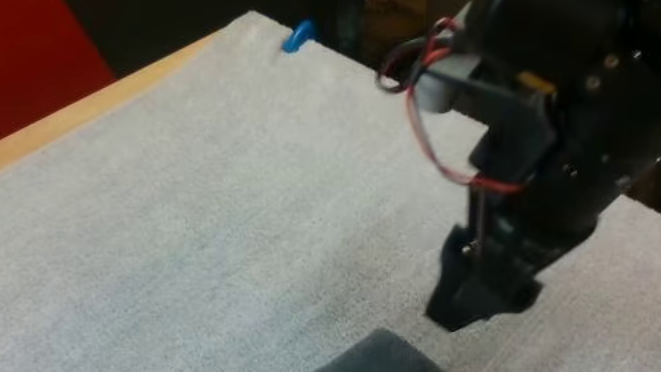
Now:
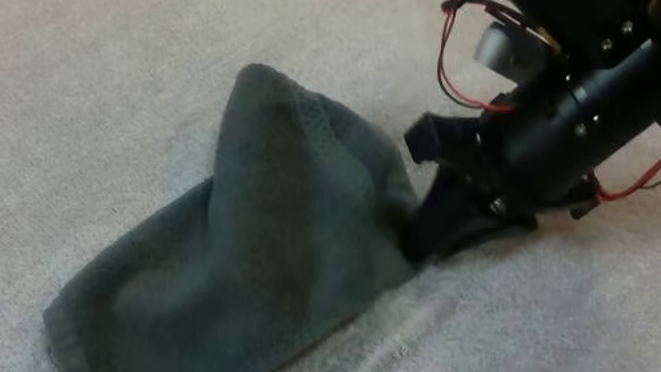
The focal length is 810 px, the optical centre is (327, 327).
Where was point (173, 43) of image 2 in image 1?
[215, 202]
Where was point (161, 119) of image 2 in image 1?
[206, 270]
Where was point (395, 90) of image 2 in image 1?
[415, 230]
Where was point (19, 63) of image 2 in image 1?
[80, 230]
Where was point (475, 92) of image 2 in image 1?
hidden
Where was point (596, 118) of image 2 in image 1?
moved
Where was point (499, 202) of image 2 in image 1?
moved
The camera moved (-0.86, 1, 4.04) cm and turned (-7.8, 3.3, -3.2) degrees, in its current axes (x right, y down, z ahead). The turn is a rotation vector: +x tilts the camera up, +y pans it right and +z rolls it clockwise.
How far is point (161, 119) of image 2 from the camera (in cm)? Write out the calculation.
In image 1: (206, 270)
Lens distortion: small
With the camera's turn undone = (206, 270) rotated by (7.8, -3.3, 3.2) degrees = (162, 148)
Shift in y = 148 − 119 = 29 px
Pixels from centre = 148 − 327 = -179 px
Depth = (focal length × move down − pixels from centre × move ahead) ÷ shift = (810 × 1 − (-179) × 4.04) ÷ 29 = (810 − (-723.16)) ÷ 29 = 1533.16 ÷ 29 = 52.9 cm
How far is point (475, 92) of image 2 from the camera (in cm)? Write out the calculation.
In image 1: hidden, so can't triangulate
Depth ≈ 56.5 cm
